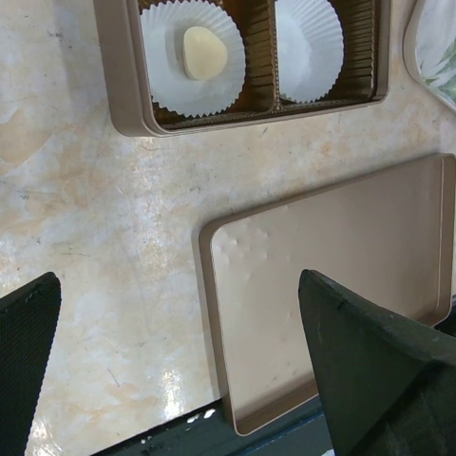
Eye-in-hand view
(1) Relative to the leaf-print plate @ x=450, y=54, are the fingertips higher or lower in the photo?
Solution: Lower
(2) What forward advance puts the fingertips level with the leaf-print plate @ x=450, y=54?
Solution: 32.3 cm
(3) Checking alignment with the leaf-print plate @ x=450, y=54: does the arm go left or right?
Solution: Right
